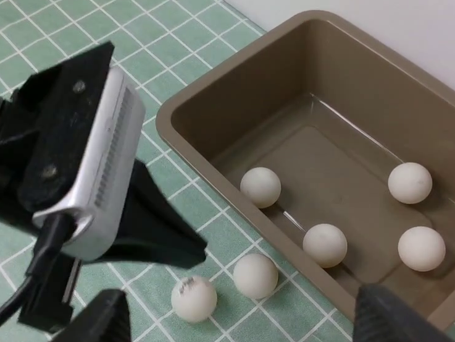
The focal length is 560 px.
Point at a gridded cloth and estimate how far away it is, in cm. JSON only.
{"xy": [23, 7], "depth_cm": 72.8}
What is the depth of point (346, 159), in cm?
58.7
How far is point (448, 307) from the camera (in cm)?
40.8
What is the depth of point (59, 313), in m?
0.273
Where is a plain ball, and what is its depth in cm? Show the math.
Position in the image: (410, 183)
Endpoints: (388, 183), (432, 183)
Apparent size = 432 − 388 = 44 px
True size ≈ 4.0 cm
Depth = focal length × true size ÷ apparent size = 560 × 4.0 ÷ 44 = 50.9 cm
